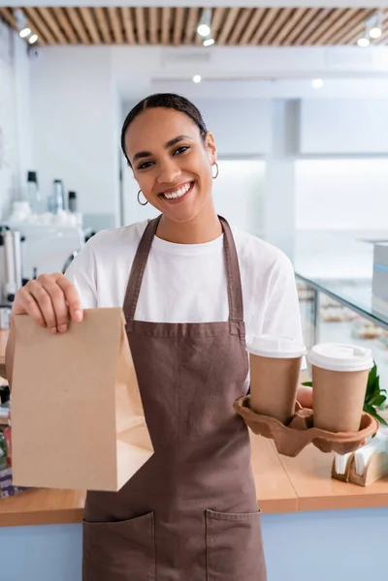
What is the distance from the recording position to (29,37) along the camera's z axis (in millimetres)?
4316

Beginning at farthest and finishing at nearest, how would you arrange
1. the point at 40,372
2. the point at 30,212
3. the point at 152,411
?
the point at 30,212, the point at 152,411, the point at 40,372

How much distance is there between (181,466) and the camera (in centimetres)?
115

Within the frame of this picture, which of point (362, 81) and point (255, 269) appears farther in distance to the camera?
point (362, 81)

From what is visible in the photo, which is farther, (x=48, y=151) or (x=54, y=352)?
(x=48, y=151)

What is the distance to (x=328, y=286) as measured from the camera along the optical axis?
2084 mm

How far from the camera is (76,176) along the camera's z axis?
480 centimetres

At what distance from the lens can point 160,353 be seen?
1131 mm

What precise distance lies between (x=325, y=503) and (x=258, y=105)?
16.4 feet

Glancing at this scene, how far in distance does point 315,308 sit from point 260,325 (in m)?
1.49

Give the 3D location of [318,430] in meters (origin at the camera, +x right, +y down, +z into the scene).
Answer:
(0.19, 0.21, 0.87)

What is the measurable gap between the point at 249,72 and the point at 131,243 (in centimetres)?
404

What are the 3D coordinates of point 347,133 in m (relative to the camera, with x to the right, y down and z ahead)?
(1.58, -1.62, 5.84)

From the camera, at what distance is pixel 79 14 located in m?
3.96

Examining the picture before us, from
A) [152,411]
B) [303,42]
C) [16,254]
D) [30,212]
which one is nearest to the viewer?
[152,411]

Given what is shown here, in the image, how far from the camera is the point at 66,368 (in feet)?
2.83

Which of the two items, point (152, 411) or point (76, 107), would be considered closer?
point (152, 411)

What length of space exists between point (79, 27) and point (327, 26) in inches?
73.8

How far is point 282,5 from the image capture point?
10.3ft

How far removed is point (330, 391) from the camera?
873 millimetres

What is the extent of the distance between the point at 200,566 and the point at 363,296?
1.02 m

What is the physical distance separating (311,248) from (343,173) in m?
3.13

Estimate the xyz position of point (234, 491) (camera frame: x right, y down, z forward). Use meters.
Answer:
(0.08, 0.42, 1.19)
